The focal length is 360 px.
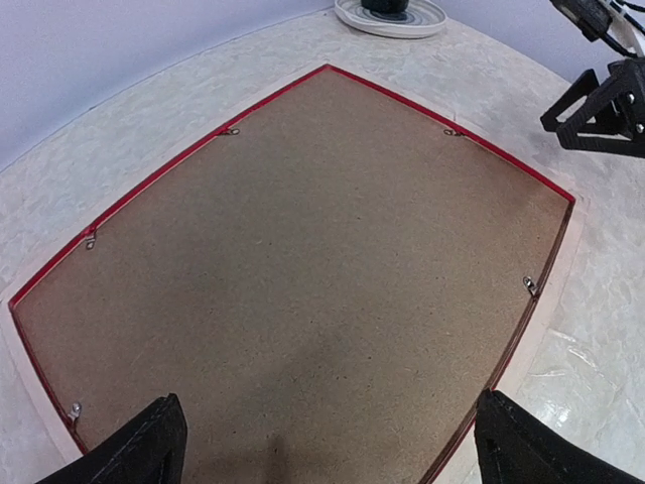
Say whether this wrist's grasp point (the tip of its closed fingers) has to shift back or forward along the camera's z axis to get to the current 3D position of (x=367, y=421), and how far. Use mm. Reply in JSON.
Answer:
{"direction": "forward", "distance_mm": 100}

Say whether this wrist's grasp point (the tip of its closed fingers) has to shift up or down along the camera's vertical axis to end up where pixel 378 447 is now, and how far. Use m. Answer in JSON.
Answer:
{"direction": "down", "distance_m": 0.070}

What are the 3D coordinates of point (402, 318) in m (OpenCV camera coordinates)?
(0.053, 0.050, 0.232)

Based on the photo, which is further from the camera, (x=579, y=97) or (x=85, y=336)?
(x=579, y=97)

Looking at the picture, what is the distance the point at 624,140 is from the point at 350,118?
251 mm

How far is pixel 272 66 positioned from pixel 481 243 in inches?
12.83

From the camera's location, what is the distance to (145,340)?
213mm

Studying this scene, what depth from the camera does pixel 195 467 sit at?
0.564 feet

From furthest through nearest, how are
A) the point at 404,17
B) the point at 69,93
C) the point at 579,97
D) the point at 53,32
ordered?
the point at 404,17 > the point at 69,93 > the point at 53,32 > the point at 579,97

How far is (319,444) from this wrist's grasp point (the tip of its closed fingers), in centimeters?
11.4

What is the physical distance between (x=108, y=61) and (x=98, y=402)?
42.0cm

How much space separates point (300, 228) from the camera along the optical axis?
26.8 cm

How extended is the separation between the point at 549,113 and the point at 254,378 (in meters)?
0.327

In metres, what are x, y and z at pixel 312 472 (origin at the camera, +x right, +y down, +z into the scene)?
(-0.006, 0.132, 0.176)

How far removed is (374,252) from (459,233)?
0.073 meters

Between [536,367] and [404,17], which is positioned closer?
[536,367]

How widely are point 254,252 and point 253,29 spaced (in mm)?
423

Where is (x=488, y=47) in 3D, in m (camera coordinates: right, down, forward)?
(0.266, -0.314, 0.472)

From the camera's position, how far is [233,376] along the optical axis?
0.201 metres

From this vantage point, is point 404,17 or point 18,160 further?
point 404,17

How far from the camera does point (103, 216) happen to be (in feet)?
0.869

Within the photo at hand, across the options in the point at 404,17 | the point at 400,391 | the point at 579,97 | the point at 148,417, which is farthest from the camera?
the point at 404,17

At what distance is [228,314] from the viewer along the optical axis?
22.7 centimetres

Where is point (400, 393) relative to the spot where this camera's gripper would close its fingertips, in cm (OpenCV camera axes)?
(4.7, 4.3, 11.0)

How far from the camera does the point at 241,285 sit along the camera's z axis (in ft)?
0.783

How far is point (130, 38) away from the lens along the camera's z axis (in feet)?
1.231

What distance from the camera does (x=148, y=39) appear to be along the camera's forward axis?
0.395 m
